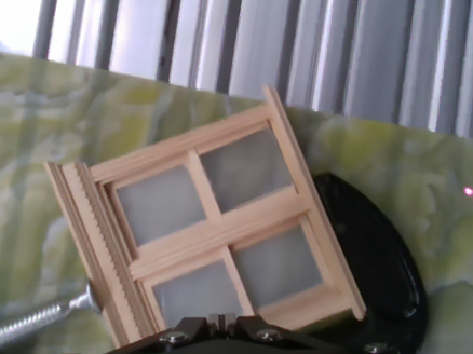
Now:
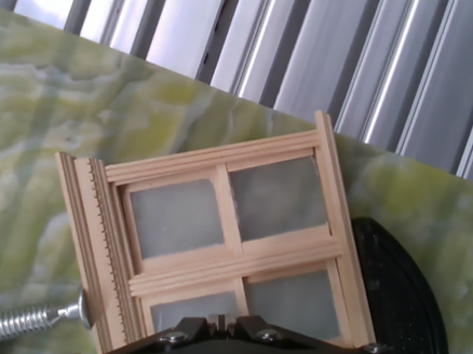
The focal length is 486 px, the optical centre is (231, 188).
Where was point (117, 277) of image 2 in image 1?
[117, 265]
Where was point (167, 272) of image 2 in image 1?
[161, 252]
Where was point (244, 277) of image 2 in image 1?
[230, 245]
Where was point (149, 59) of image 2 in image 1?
[112, 69]
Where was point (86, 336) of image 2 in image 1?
[98, 321]
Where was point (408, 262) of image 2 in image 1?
[369, 204]
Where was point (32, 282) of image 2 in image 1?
[43, 284]
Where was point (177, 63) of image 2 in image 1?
[137, 68]
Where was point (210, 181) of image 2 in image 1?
[184, 166]
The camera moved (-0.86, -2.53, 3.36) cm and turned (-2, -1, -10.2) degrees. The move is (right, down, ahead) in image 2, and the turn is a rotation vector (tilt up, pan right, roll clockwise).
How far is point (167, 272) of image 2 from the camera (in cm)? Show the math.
Match in image 1: (161, 252)
Lens distortion: small
With the camera's turn undone = (161, 252) rotated by (2, 1, 10.2) degrees = (161, 222)
Disparity in y = 222 - 272 = -50 px
Pixels from centre = 222 - 188 = 34 px
Depth = (focal length × move down - pixels from centre × move ahead) / disparity = (486 × (-2.53) - 34 × 3.36) / (-50) = (-1229.58 - 114.24) / (-50) = -1343.82 / (-50) = 26.9 cm
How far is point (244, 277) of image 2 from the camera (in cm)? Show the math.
Match in image 1: (230, 245)
Lens distortion: small
With the camera's turn undone = (230, 245) rotated by (2, 1, 10.2) degrees = (230, 228)
Disparity in y = 228 - 277 = -49 px
Pixels from centre = 228 - 188 = 40 px
Depth = (focal length × move down - pixels from centre × move ahead) / disparity = (486 × (-2.53) - 40 × 3.36) / (-49) = (-1229.58 - 134.4) / (-49) = -1363.98 / (-49) = 27.8 cm
